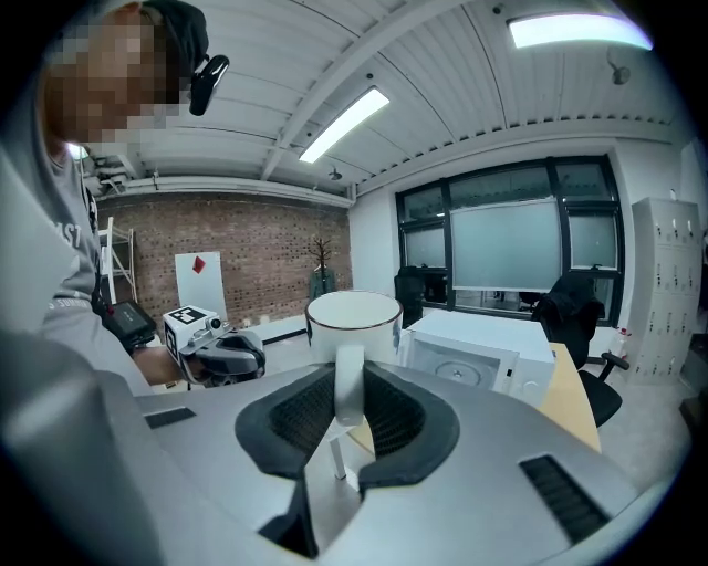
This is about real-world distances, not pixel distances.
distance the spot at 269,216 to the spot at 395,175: 2.4 m
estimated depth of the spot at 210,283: 1.7 m
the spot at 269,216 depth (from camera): 2.7 m
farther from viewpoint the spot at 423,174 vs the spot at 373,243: The spot at 373,243
